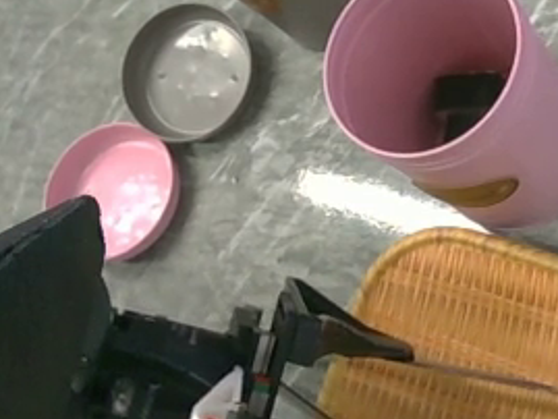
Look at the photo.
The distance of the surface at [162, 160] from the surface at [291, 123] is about 11.2 cm.
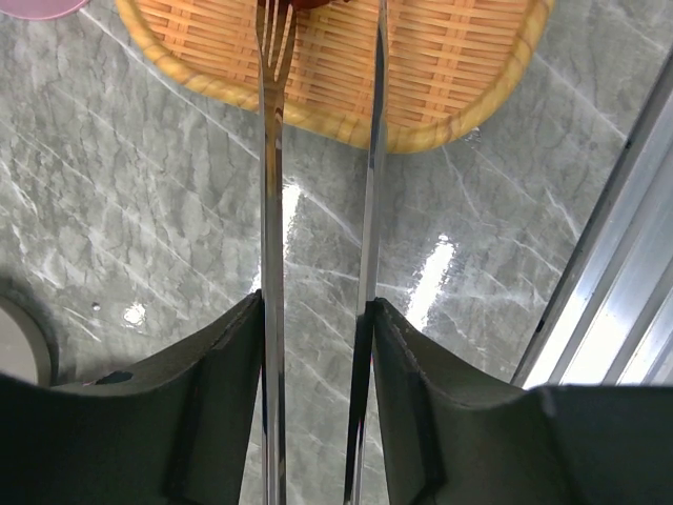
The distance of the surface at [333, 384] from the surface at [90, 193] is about 18.4 cm.
